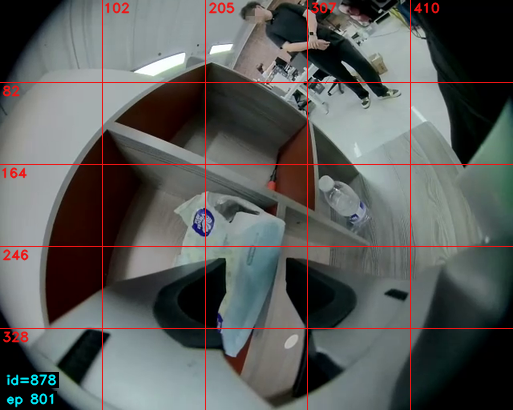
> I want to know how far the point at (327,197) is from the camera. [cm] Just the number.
24.8
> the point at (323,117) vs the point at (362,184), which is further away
point at (323,117)
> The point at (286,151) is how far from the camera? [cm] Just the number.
30.9
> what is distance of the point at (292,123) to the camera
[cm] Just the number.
27.4
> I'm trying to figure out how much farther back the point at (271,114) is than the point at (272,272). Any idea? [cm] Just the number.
16.6
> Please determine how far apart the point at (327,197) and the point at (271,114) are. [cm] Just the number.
24.3
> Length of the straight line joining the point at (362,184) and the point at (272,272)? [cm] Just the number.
44.3
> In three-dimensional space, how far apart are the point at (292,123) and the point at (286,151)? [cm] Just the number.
7.8
